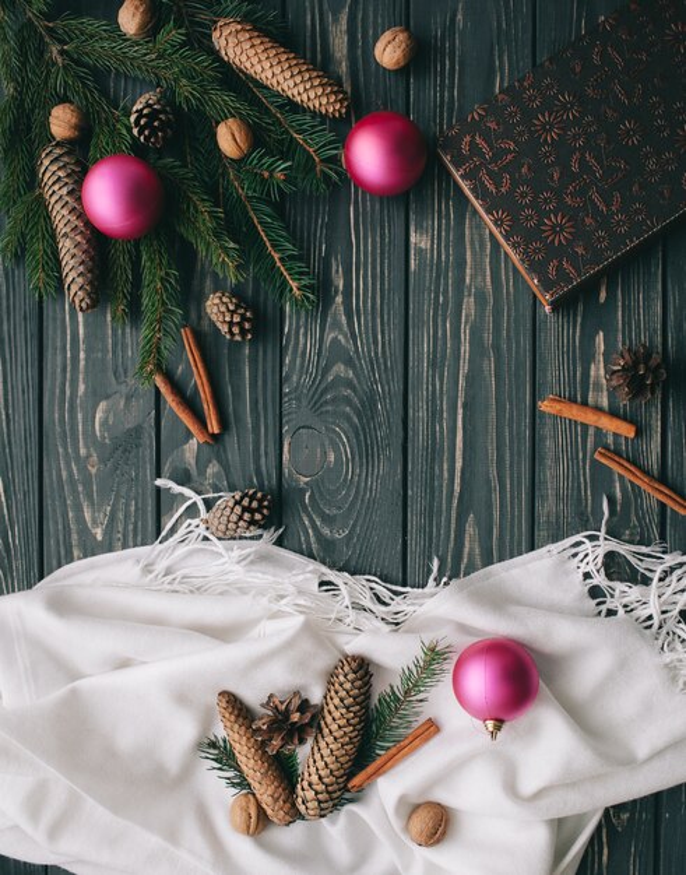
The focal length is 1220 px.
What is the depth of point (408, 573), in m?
0.959
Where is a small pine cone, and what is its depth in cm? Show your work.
Pixel: (70, 222)
Endpoints: (53, 143), (87, 309)
Apparent size = √((87 − 53)² + (309 − 143)²) = 169 px
Real size ≈ 13.2 cm
Distance from the camera = focal length × real size ÷ apparent size = 1220 × 13.2 ÷ 169 = 95.3 cm
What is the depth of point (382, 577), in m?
0.962
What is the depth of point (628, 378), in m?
0.919
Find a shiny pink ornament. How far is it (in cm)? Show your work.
Pixel: (495, 681)
Endpoints: (493, 738), (498, 638)
Apparent size = √((498 − 493)² + (738 − 638)²) = 100 px
Real size ≈ 7.3 cm
Distance from the camera = focal length × real size ÷ apparent size = 1220 × 7.3 ÷ 100 = 89.1 cm
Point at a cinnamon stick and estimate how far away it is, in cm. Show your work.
Pixel: (201, 380)
Endpoints: (186, 326), (218, 434)
Apparent size = √((218 − 186)² + (434 − 326)²) = 113 px
Real size ≈ 8.9 cm
Distance from the camera = focal length × real size ÷ apparent size = 1220 × 8.9 ÷ 113 = 96.1 cm
